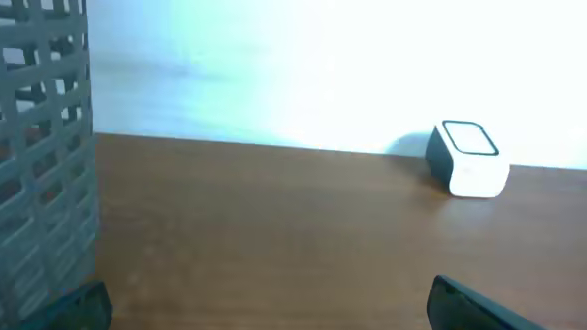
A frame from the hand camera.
Query: what sideways move puts the gripper in line with the basket at x=20, y=180?
Result: 14.7 centimetres to the left
